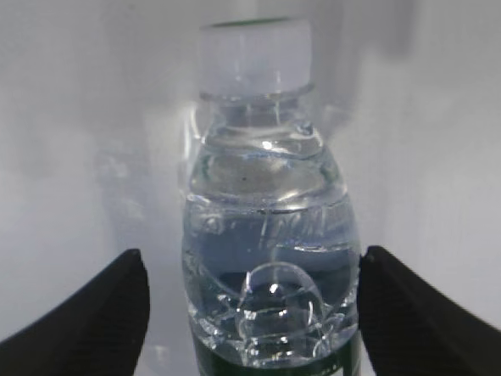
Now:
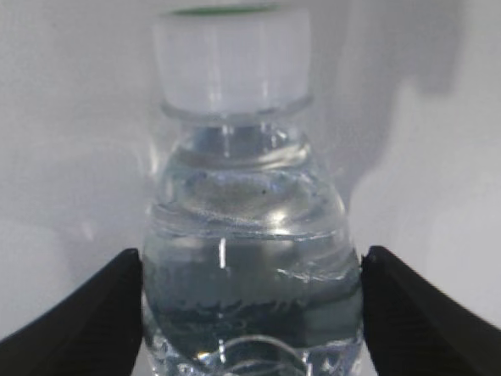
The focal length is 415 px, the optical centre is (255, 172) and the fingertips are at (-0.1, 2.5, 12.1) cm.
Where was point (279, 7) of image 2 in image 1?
[289, 18]
